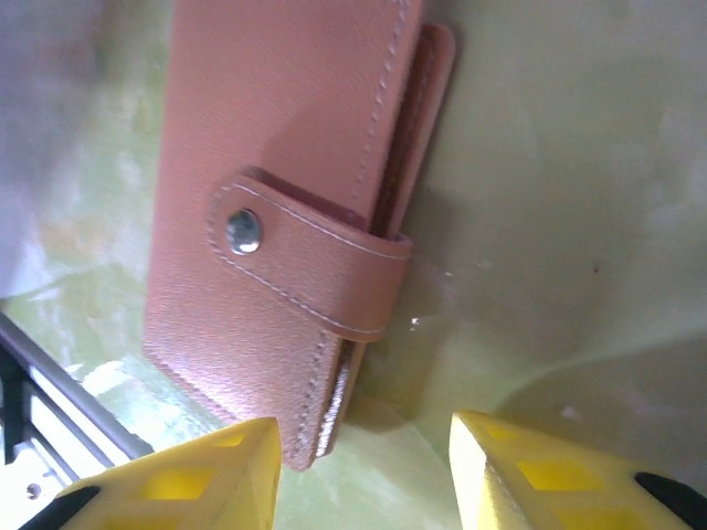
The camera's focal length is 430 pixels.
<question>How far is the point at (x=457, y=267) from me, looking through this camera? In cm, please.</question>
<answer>Looks like 9.0 cm.</answer>
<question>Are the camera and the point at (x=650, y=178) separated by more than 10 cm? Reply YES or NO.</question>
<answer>NO</answer>
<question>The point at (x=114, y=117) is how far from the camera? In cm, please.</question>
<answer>16.0 cm or so.</answer>
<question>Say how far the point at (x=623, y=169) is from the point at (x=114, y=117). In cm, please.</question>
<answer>Close to 16.7 cm.</answer>
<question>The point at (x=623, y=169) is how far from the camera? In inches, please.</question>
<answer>Roughly 2.8 in from the viewpoint.</answer>
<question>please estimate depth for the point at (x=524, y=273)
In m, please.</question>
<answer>I'd say 0.082 m.</answer>
